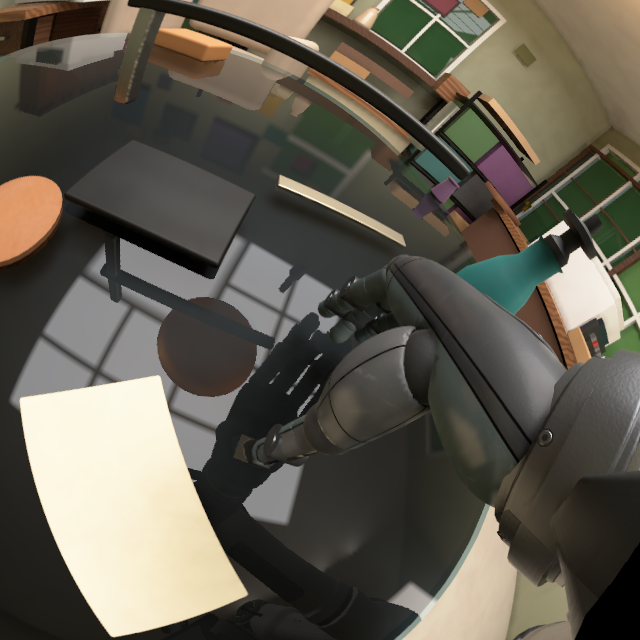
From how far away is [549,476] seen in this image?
3.4cm

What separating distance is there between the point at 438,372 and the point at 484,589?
2.257 m

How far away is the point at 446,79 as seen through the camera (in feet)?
5.365

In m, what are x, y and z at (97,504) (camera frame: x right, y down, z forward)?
(-0.110, 0.091, 0.086)

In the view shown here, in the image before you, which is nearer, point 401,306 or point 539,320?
point 401,306

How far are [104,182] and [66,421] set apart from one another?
0.634 feet

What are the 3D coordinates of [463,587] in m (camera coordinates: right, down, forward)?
(0.841, 1.568, 0.942)

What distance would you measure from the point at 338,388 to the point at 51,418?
0.483 ft

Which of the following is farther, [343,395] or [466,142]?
[466,142]

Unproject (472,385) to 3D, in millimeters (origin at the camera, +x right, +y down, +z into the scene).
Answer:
(38, 16, 62)

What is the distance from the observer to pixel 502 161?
1834 millimetres

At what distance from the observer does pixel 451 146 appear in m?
2.008

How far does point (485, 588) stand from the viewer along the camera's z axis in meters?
1.001

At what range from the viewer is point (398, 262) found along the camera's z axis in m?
0.131

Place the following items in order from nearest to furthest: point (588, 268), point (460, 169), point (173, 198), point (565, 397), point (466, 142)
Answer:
point (565, 397) < point (460, 169) < point (173, 198) < point (588, 268) < point (466, 142)

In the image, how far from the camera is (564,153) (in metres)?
2.041

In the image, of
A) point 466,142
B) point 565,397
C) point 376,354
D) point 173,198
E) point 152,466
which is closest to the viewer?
point 565,397

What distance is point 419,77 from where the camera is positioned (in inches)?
67.04

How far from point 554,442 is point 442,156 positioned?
0.181 m

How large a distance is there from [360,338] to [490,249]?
2.239 m

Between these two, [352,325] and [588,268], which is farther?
[588,268]

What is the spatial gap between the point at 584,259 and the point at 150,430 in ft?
7.225

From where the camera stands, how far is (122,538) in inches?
3.30
